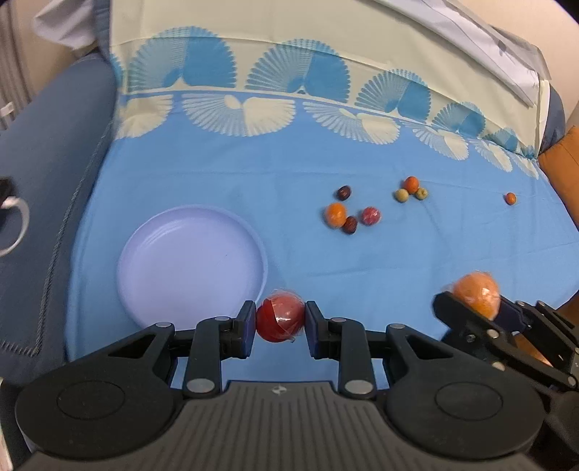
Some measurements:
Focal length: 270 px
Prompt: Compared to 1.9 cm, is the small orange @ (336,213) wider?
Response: yes

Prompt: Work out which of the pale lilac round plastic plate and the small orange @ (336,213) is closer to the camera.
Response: the pale lilac round plastic plate

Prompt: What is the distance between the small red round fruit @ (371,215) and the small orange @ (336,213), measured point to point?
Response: 6.5 cm

